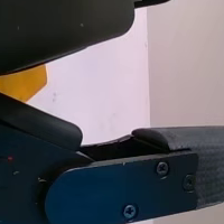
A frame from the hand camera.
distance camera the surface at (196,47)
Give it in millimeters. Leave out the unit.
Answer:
460
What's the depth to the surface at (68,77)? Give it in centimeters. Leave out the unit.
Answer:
29.8
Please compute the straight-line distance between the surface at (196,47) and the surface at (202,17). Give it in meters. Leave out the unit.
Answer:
0.031
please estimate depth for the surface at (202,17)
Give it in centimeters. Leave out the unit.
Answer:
45.3
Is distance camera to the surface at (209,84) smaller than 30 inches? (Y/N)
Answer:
Y
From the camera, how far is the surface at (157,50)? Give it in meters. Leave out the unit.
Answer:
0.467
